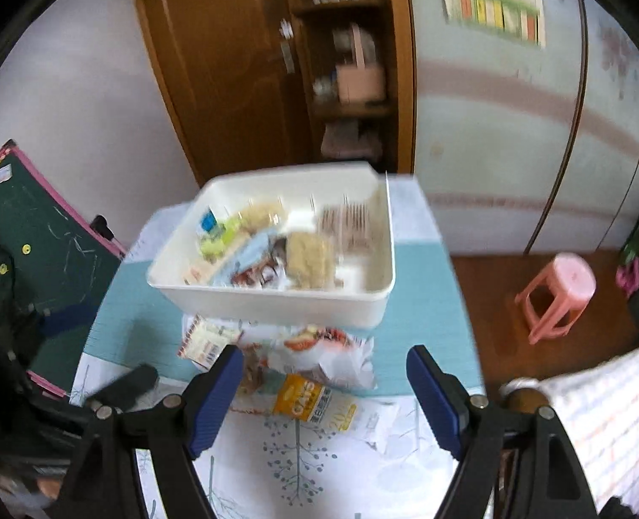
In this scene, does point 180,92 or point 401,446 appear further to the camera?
point 180,92

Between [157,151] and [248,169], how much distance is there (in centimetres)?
62.2

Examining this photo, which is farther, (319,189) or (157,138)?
(157,138)

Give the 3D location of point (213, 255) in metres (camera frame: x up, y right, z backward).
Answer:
(0.007, -0.158, -0.363)

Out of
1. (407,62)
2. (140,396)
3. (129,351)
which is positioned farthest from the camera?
(407,62)

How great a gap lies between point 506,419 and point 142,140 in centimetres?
160.7

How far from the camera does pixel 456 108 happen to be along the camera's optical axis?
2.197ft

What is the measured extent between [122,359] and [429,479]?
0.461 metres

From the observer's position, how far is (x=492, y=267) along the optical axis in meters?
1.104

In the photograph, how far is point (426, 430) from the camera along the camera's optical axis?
20.9cm

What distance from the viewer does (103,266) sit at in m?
0.619

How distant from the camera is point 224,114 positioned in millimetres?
1305

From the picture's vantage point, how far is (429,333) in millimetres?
284

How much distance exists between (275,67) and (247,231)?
1.230 meters

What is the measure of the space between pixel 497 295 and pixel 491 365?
35.9 cm

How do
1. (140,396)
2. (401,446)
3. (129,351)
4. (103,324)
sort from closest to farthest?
1. (140,396)
2. (401,446)
3. (129,351)
4. (103,324)

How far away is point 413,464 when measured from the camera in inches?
7.31

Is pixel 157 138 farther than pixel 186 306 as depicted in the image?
Yes

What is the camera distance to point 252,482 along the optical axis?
0.191 m

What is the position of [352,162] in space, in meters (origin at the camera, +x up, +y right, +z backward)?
(0.447, 0.151, -1.128)

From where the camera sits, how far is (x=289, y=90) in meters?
1.204

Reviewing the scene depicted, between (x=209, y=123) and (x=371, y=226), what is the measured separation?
1.475 metres

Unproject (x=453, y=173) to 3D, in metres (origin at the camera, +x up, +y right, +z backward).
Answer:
(0.337, 0.510, -0.862)
